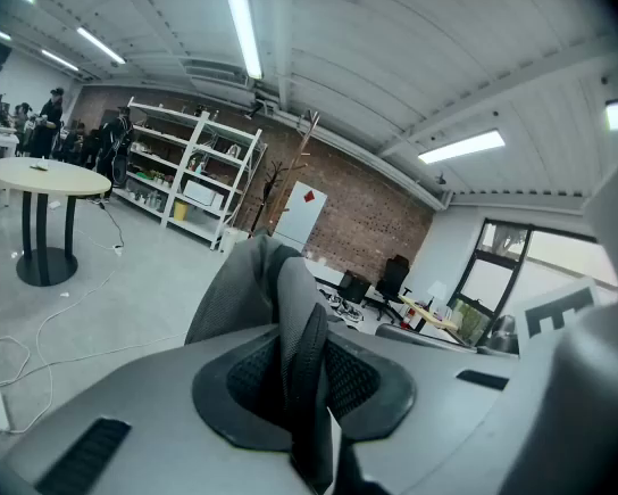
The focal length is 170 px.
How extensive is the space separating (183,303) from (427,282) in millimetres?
3907

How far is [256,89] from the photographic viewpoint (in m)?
2.040

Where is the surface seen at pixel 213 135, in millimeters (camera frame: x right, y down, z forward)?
(-1690, -2002, 2457)

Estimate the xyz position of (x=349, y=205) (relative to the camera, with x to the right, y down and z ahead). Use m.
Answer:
(0.755, -0.779, 3.111)

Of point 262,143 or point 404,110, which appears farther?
point 262,143

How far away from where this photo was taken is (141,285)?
1.037m

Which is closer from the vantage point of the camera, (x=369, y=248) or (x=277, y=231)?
(x=277, y=231)

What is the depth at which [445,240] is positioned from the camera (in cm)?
297.1

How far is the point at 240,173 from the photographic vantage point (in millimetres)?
2184

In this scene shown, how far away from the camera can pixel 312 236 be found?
3154mm

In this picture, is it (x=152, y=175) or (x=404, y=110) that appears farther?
(x=152, y=175)

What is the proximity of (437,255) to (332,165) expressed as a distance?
2.722 m

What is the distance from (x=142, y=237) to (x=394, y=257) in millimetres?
4074

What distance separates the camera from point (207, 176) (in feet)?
7.214

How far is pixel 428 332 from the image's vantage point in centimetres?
258.5

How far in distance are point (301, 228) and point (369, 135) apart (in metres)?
1.987

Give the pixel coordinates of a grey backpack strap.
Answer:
(297,299)

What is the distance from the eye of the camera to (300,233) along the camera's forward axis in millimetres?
2537
